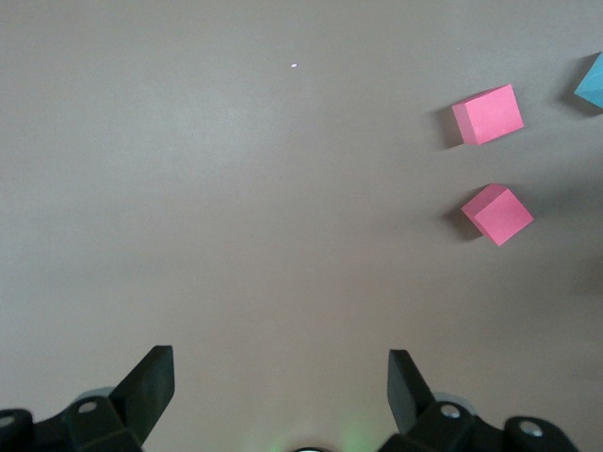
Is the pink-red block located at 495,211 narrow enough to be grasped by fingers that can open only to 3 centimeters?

No

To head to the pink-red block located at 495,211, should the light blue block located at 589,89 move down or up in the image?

Down

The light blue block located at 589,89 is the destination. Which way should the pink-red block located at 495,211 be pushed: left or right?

Right

